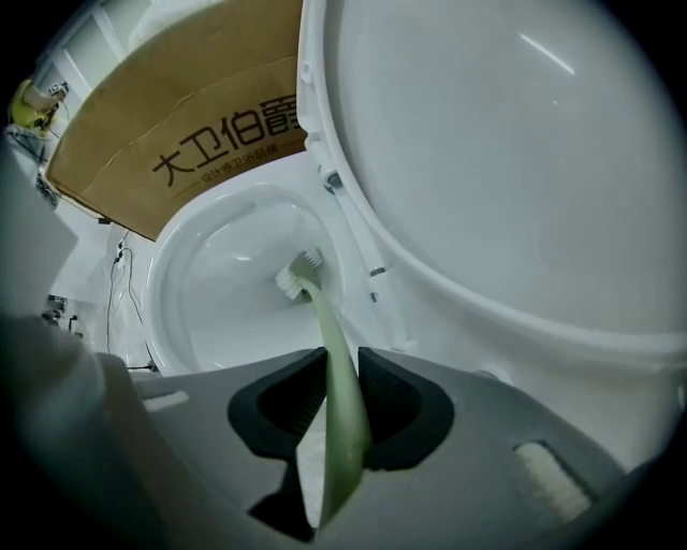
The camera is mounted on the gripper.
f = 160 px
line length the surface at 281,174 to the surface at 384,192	8.0 in
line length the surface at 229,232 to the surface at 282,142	8.7 in
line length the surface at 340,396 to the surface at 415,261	3.6 in
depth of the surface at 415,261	3.1 in
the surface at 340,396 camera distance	3.3 in
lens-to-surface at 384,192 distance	4.1 in
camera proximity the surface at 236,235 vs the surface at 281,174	The surface at 281,174
